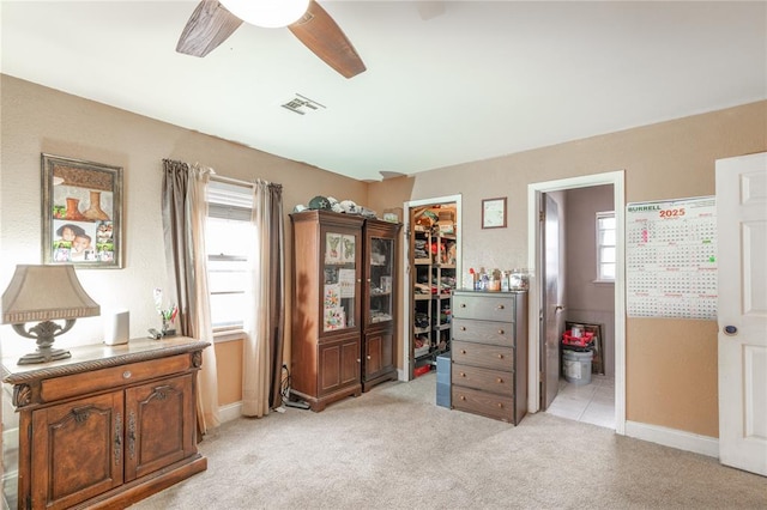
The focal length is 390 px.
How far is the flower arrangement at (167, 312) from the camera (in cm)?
279.0
